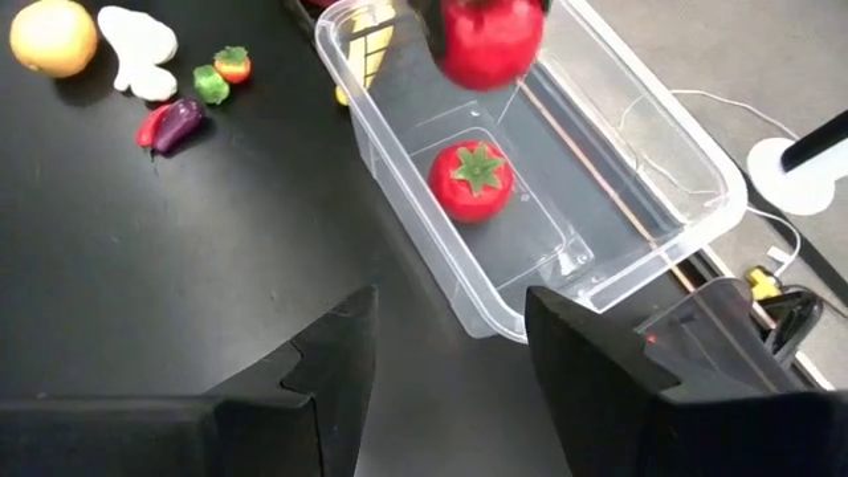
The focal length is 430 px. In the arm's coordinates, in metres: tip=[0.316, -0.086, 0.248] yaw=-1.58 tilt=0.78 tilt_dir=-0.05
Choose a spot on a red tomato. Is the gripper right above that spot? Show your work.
Red tomato: at (472, 178)
Spot straight below the gripper: (420, 391)
Offset right in the image ≈ 0.037 m
Offset up in the image ≈ 0.156 m
Image right, in the arm's axes = (cos(yaw), sin(yaw)) = (cos(-1.58), sin(-1.58)) = (-0.009, -1.000)
Image up, in the arm's axes = (-sin(yaw), cos(yaw)) = (1.000, -0.009)
Move = offset right × image right + offset up × image up = 0.037 × (-0.009, -1.000) + 0.156 × (1.000, -0.009) = (0.156, -0.038) m
Target = tip + move = (0.316, -0.086) + (0.156, -0.038) = (0.472, -0.124) m
Distance to move = √(0.156² + (-0.038)²) = 0.161 m
Lined up (within 0.02 m)? 0.161 ≥ 0.02, so no
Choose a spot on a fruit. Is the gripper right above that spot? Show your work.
Fruit: at (231, 64)
Spot straight below the gripper: (420, 391)
Offset right in the image ≈ -0.187 m
Offset up in the image ≈ 0.290 m
Image right, in the arm's axes = (cos(yaw), sin(yaw)) = (cos(-1.58), sin(-1.58)) = (-0.009, -1.000)
Image up, in the arm's axes = (-sin(yaw), cos(yaw)) = (1.000, -0.009)
Move = offset right × image right + offset up × image up = -0.187 × (-0.009, -1.000) + 0.290 × (1.000, -0.009) = (0.292, 0.184) m
Target = tip + move = (0.316, -0.086) + (0.292, 0.184) = (0.608, 0.098) m
Distance to move = √(0.292² + 0.184²) = 0.345 m
Lined up (within 0.02 m)? 0.345 ≥ 0.02, so no
